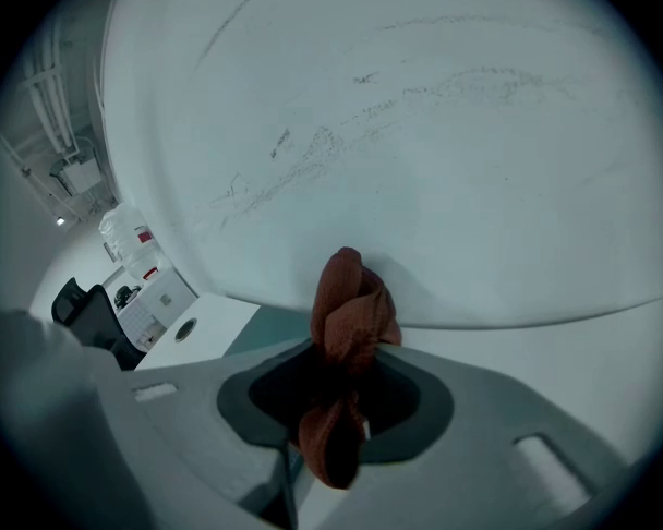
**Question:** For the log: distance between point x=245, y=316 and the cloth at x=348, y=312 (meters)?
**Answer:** approximately 0.231 m

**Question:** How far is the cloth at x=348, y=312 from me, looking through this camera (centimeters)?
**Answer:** approximately 9.6 cm

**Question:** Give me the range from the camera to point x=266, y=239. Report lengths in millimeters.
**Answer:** approximately 173 mm

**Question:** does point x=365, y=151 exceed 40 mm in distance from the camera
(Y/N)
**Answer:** Y

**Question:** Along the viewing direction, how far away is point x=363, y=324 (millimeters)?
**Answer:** approximately 89 mm

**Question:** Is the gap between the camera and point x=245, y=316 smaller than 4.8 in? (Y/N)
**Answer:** N

